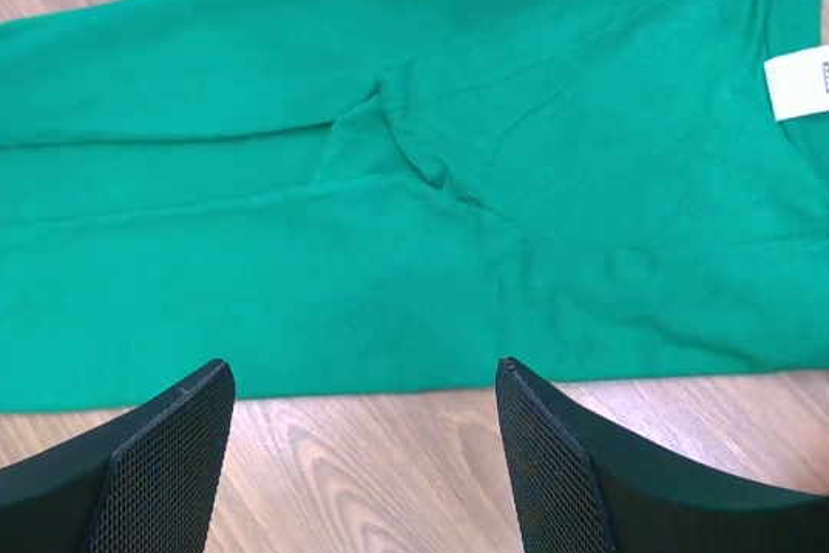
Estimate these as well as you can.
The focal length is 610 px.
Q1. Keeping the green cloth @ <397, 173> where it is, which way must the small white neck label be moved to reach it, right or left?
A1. Left

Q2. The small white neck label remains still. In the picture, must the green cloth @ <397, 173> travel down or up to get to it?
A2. Up

